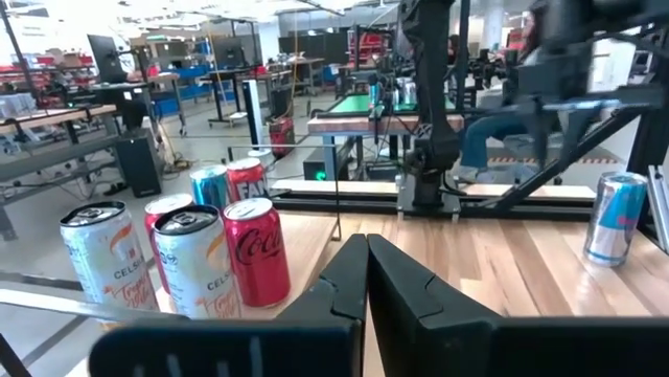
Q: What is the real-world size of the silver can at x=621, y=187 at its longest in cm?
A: 14.0 centimetres
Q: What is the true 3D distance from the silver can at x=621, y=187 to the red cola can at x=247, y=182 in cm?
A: 53.5 centimetres
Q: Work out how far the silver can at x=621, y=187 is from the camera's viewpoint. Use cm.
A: 45.6 centimetres
